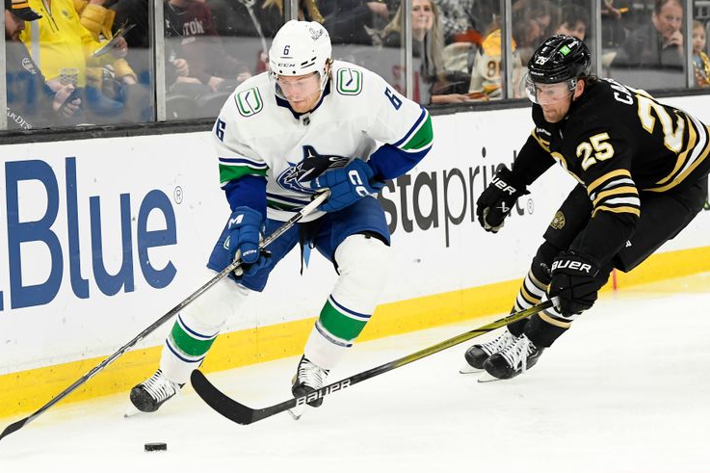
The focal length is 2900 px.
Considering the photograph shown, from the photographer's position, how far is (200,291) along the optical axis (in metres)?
8.10

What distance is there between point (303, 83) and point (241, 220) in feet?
1.47

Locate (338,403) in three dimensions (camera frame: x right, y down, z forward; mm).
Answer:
(-51, 516, 8984)

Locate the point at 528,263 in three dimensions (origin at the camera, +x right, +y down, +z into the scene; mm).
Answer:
(778, 121, 13015)

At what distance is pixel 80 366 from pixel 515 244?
400 centimetres

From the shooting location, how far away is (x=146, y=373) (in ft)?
32.0

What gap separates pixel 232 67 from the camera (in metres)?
11.0

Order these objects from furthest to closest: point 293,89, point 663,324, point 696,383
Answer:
point 663,324 → point 696,383 → point 293,89

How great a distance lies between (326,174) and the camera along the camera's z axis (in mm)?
8078

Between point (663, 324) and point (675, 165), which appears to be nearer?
point (675, 165)

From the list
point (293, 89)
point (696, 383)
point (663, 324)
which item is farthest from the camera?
point (663, 324)

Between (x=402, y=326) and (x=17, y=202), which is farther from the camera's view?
(x=402, y=326)

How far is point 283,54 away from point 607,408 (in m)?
1.71

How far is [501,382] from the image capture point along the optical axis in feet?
31.3

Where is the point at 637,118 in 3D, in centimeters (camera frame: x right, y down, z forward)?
(83, -35, 859)

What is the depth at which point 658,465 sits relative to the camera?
23.5 ft

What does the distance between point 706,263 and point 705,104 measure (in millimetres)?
810

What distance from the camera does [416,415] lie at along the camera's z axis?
862 centimetres

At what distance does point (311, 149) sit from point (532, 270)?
151 centimetres

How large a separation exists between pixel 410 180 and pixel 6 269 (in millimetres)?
3360

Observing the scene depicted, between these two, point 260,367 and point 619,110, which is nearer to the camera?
point 619,110

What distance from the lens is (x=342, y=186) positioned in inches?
317

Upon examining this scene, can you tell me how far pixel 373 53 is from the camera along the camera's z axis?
40.1 feet
